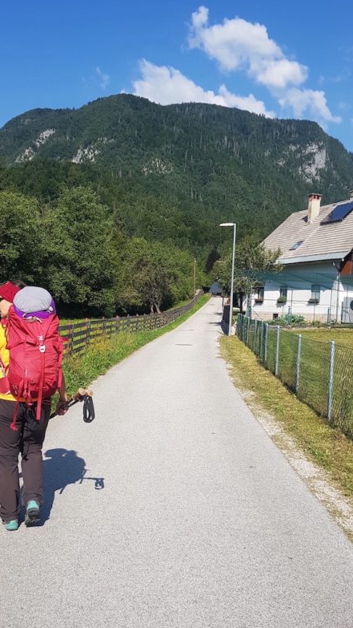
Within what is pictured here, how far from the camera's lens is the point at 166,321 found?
41.3 metres

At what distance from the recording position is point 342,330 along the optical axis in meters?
32.1

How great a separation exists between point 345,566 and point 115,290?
5461 cm

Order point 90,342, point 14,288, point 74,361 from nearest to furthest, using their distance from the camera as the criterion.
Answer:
point 14,288 → point 74,361 → point 90,342

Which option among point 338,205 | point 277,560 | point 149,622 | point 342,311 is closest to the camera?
point 149,622

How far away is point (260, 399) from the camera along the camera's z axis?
1032 centimetres

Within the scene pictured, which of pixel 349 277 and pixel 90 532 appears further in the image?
pixel 349 277

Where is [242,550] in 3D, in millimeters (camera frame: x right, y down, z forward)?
(505, 1796, 3739)

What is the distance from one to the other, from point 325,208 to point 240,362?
34.3m

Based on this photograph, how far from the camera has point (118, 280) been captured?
58300 mm

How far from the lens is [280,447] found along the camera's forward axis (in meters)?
6.84

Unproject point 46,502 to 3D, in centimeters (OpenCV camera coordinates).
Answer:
(-123, 177, 463)

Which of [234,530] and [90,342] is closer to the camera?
[234,530]

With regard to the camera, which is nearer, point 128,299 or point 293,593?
point 293,593

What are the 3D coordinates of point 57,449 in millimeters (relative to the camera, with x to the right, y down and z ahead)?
(-1546, 1755, 6409)

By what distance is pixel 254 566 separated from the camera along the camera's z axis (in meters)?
3.48

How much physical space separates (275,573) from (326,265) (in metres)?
37.2

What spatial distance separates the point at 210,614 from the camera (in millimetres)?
2873

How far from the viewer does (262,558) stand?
361 cm

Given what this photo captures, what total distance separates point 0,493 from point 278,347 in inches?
393

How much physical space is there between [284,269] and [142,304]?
81.5ft

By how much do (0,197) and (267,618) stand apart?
35.7 metres

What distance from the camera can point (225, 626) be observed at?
2752mm
